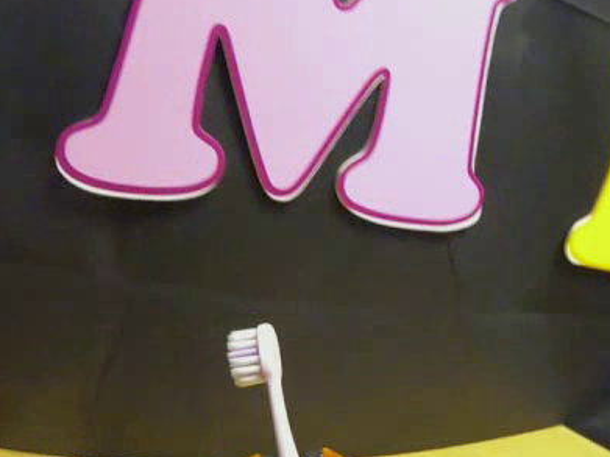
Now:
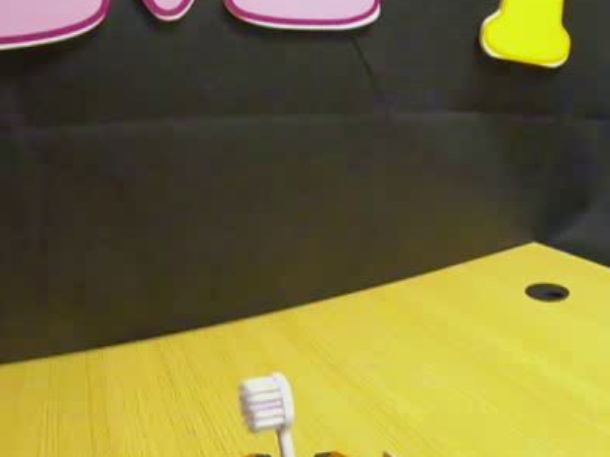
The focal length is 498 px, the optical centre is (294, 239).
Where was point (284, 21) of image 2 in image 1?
[389, 217]
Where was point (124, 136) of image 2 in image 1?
[206, 298]
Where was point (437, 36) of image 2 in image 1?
[526, 236]
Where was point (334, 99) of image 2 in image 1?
[415, 292]
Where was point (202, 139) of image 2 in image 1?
[280, 314]
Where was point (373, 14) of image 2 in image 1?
[473, 217]
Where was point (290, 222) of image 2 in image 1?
[340, 396]
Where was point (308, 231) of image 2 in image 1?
[354, 406]
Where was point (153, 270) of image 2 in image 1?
[199, 417]
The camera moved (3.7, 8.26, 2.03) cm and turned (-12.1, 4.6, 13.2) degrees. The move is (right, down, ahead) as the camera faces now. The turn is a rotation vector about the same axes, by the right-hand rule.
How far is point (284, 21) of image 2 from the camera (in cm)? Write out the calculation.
Match in image 1: (389, 217)
Lens distortion: too large to triangulate
Estimated depth ~ 38.1 cm
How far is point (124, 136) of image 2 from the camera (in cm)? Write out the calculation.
Match in image 1: (206, 298)
Lens distortion: too large to triangulate
Estimated depth ~ 37.2 cm
